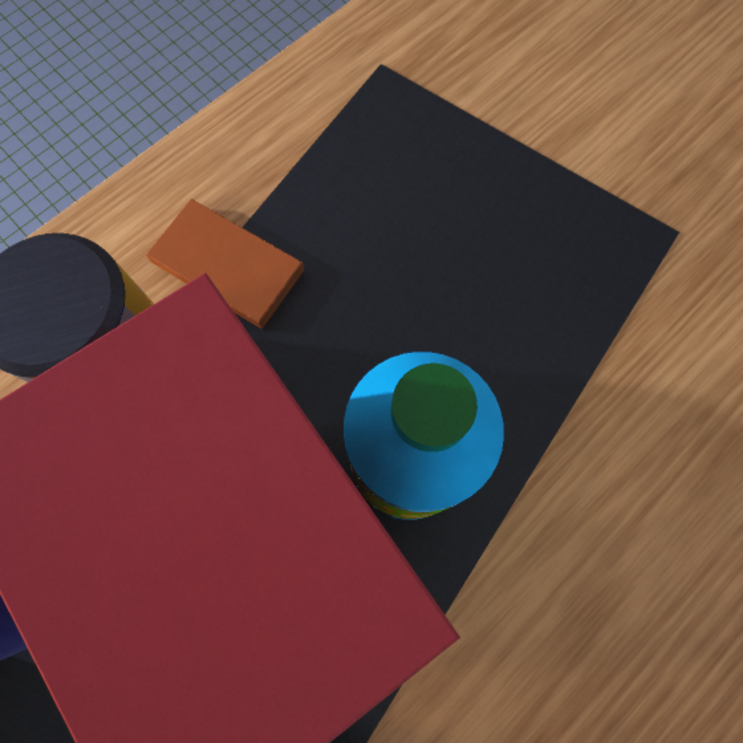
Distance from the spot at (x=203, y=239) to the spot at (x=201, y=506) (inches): 11
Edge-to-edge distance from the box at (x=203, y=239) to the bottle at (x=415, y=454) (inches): 4
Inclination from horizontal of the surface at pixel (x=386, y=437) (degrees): 55
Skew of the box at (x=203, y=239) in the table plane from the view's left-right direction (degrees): 32
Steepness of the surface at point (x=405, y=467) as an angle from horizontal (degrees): 55
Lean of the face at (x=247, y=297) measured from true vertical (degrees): 90
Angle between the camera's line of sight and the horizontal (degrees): 74
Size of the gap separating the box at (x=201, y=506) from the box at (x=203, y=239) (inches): 3
